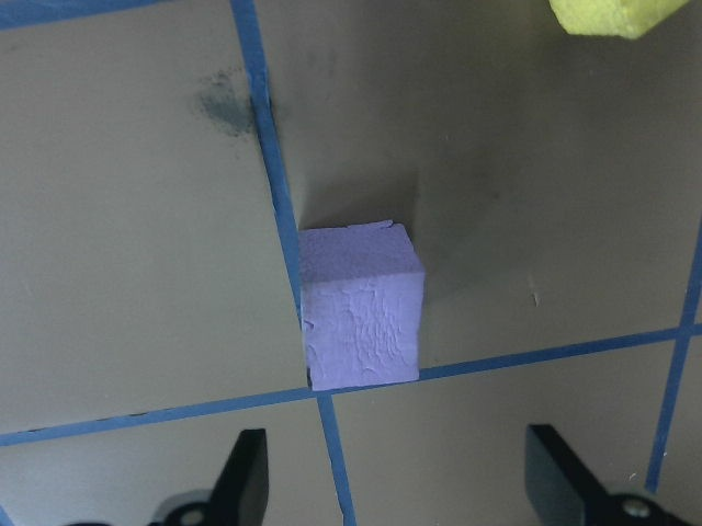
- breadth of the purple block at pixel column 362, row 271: 5.5 cm
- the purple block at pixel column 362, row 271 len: 8.3 cm
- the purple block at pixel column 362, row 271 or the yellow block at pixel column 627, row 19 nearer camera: the yellow block
